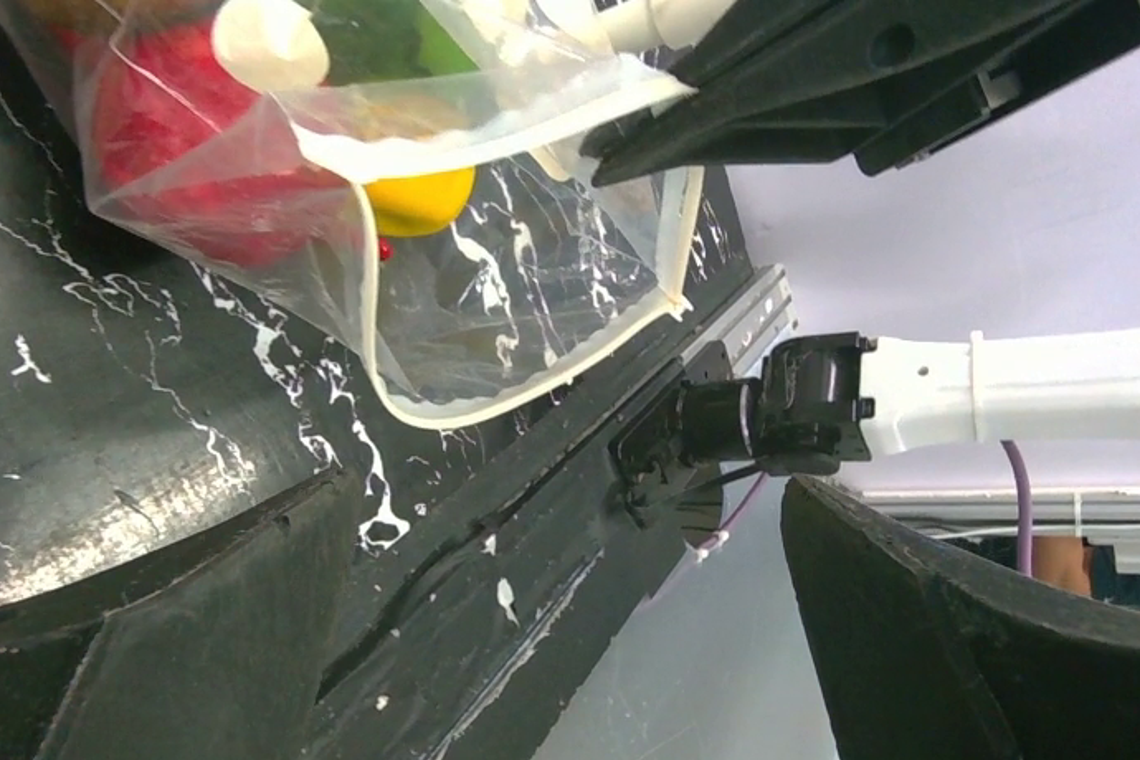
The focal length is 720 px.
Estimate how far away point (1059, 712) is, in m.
0.06
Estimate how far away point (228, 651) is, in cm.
9.6
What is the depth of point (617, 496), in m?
0.49
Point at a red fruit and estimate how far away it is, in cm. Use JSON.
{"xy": [213, 189], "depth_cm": 18.8}
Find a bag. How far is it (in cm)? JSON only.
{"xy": [326, 141], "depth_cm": 13.6}
